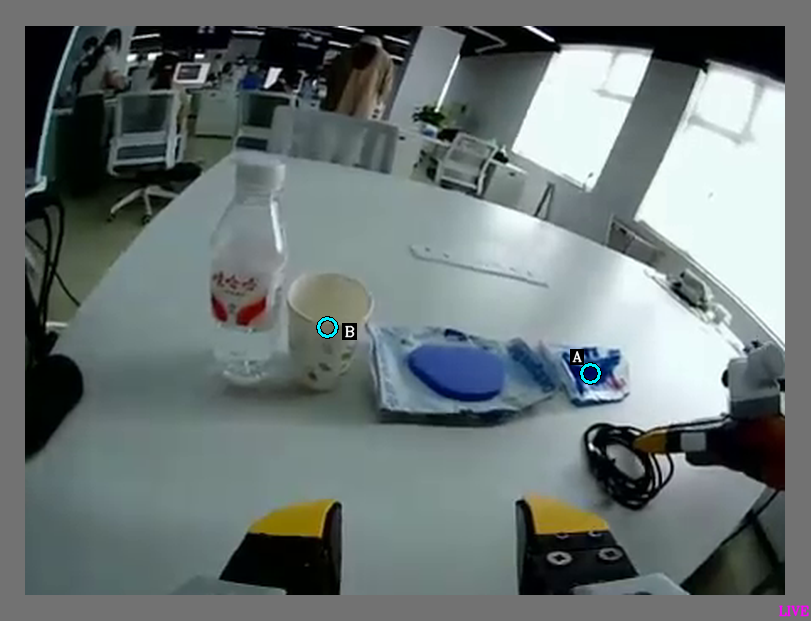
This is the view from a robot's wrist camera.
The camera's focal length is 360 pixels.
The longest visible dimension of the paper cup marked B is 4 inches.
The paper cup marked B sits 9 inches from the camera.
